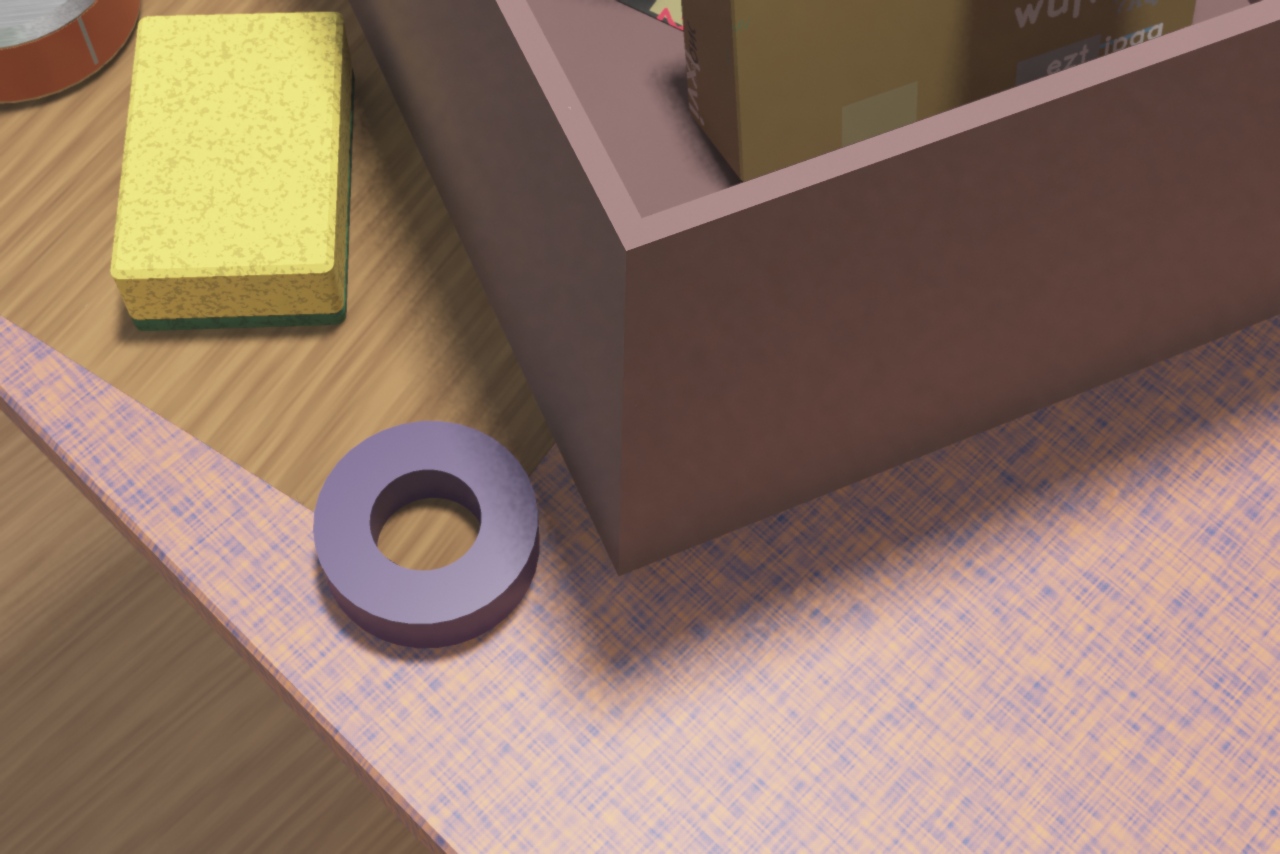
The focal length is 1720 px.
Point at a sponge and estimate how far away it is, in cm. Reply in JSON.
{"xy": [237, 173], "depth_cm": 53.0}
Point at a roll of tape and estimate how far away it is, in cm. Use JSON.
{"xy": [404, 480], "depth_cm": 50.1}
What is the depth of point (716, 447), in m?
0.457
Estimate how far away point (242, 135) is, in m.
0.537
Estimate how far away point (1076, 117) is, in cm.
38.7
